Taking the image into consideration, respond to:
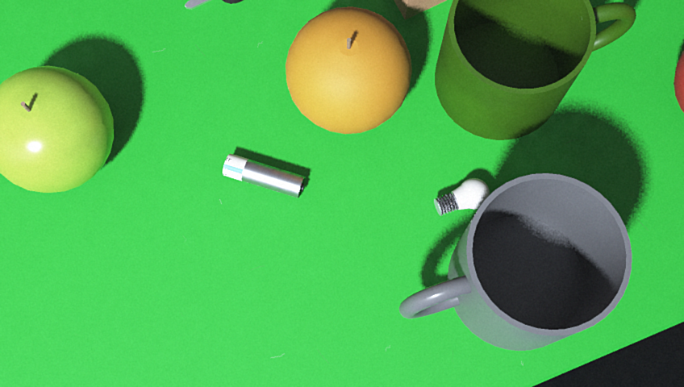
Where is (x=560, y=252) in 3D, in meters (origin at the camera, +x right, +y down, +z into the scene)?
(0.134, 0.036, 0.555)

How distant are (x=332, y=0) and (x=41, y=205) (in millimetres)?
231

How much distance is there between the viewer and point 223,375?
54.1 centimetres

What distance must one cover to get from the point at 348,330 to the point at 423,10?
8.54 inches

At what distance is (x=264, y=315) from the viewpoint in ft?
1.80

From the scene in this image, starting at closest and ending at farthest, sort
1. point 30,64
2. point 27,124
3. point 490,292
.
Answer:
point 27,124 → point 490,292 → point 30,64

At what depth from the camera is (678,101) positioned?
55.9 centimetres

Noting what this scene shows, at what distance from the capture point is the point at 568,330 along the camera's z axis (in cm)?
45.7

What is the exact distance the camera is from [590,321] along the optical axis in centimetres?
45.8

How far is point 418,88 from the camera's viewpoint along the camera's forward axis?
587mm

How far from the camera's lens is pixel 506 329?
0.48 m

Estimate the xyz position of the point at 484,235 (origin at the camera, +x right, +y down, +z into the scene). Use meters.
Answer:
(0.088, 0.026, 0.558)

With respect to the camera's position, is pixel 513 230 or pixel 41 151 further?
pixel 513 230

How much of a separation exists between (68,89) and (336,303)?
20.3 centimetres

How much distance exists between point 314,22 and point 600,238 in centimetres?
20.6

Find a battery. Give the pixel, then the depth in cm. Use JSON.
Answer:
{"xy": [264, 176], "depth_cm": 55.8}

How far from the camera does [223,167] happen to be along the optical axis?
56.0cm

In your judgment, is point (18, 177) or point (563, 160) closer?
point (18, 177)
